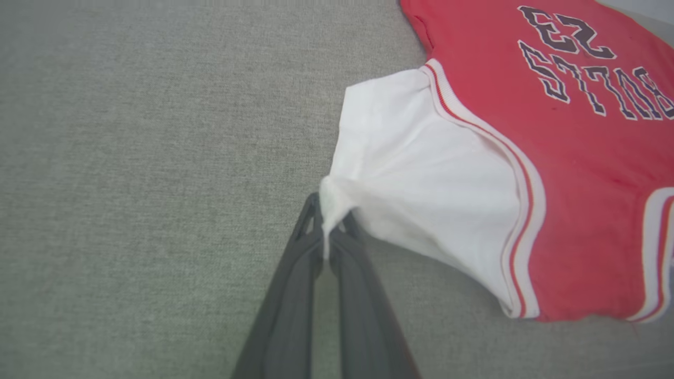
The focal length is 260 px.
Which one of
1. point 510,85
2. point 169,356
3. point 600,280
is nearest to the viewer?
point 169,356

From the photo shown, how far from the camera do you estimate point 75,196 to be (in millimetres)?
125

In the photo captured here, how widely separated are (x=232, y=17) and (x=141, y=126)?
114 millimetres

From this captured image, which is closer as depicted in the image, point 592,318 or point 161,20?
point 592,318

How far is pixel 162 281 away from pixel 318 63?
0.156 m

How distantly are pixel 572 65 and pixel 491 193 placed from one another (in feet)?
0.580

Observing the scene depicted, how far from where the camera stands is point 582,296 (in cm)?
12.7

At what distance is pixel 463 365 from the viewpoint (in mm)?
115

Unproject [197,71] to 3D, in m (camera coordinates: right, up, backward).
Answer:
(-0.088, 0.071, -0.165)

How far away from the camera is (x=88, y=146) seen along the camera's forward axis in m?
0.136

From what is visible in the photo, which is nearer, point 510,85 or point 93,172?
point 93,172

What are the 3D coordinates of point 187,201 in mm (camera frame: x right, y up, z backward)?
(-74, -10, -129)

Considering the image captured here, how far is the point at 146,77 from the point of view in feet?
0.525

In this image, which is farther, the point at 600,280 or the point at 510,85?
the point at 510,85

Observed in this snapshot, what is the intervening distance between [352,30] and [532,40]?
0.157m

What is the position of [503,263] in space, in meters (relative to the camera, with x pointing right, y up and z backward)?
(0.083, -0.041, -0.124)

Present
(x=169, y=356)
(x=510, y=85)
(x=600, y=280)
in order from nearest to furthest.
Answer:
(x=169, y=356) → (x=600, y=280) → (x=510, y=85)

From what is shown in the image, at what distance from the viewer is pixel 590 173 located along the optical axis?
0.150 m

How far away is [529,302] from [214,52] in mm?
237

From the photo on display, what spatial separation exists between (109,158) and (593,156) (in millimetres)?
286

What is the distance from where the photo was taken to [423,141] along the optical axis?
14.7 cm

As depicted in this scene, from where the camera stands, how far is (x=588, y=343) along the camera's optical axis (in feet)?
0.405

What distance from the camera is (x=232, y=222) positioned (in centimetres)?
12.7
